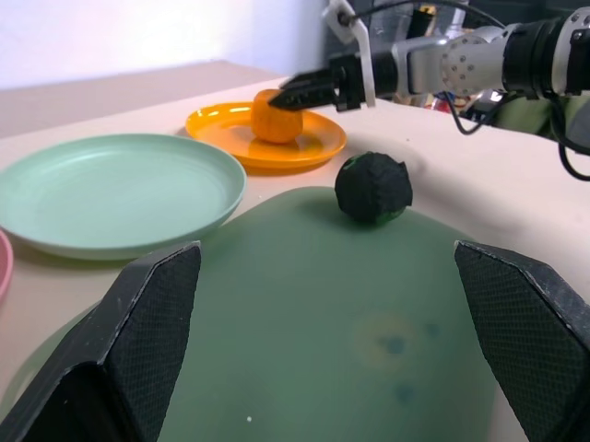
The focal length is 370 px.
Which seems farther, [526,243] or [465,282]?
[526,243]

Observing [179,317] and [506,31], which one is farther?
[506,31]

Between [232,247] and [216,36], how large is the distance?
0.747 metres

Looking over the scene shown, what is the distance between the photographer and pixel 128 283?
0.070 metres

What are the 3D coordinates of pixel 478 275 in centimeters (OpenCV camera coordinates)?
(4.5, 1.3, 8.9)

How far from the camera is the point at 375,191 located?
27.7 cm

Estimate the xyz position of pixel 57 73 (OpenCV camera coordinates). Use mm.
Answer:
(-396, -250, 601)

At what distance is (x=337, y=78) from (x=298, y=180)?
11.2 cm

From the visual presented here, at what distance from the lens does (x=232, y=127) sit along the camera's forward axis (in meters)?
0.486

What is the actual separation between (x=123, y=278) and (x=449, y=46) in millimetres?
368

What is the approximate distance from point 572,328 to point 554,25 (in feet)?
1.058

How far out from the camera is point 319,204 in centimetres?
33.9

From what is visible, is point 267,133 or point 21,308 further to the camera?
point 267,133

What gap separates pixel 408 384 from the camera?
190 mm

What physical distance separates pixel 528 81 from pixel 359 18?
16.6 cm

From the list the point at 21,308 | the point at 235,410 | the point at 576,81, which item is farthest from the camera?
the point at 576,81

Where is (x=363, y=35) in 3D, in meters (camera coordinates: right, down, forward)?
(0.068, -0.185, 0.356)

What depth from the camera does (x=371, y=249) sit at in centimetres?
28.9

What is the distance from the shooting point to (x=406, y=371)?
196mm

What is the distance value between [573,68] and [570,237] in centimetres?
15.4

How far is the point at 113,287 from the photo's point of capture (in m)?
0.070

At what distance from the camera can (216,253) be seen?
0.864 ft

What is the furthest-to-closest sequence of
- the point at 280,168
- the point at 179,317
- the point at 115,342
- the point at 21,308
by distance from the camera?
the point at 280,168
the point at 21,308
the point at 179,317
the point at 115,342
